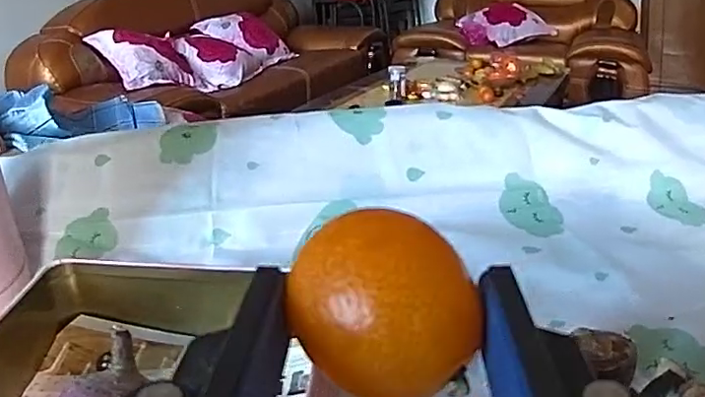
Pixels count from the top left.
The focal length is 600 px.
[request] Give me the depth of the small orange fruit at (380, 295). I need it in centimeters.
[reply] 10.2 centimeters
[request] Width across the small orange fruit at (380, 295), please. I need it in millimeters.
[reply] 37 millimeters
